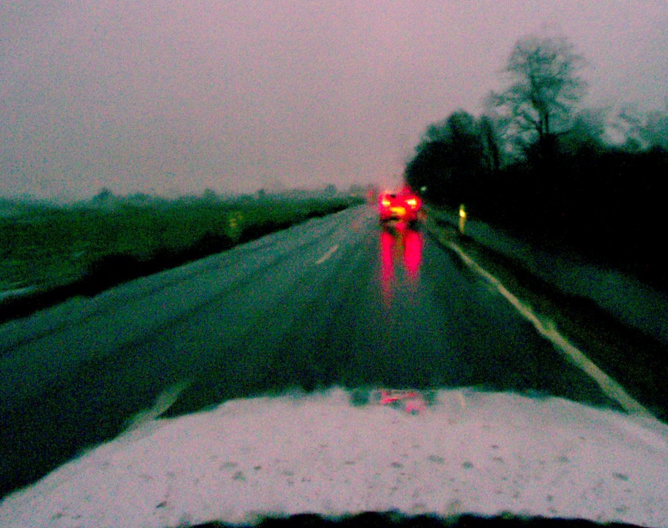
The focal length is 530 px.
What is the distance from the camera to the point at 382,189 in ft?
73.5

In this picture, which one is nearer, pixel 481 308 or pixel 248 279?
pixel 481 308

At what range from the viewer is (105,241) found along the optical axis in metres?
36.3

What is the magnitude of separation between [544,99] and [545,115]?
3.65 feet

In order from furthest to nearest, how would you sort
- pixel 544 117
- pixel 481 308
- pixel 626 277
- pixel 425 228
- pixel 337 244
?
pixel 544 117, pixel 425 228, pixel 337 244, pixel 626 277, pixel 481 308

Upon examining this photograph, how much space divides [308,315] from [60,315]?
4002 millimetres

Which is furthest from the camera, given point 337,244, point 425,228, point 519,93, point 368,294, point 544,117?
point 544,117

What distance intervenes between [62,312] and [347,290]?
4.34m

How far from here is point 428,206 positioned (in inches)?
884

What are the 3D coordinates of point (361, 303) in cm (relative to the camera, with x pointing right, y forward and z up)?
(44, 759, -53)

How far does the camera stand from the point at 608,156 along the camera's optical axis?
40.3 metres

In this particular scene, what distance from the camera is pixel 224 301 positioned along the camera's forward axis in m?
8.47

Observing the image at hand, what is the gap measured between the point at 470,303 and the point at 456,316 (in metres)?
0.73

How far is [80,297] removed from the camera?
1030 centimetres

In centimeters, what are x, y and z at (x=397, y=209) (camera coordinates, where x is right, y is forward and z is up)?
(285, 2236, 234)

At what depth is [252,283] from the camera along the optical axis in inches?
385

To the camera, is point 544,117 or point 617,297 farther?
point 544,117

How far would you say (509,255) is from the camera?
501 inches

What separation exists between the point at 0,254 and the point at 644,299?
97.5 feet

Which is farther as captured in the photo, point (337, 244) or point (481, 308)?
point (337, 244)

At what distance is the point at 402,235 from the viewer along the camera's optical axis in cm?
2283

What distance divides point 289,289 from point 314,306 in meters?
1.67

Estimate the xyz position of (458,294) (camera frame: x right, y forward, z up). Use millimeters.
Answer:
(1924, 7914, -436)
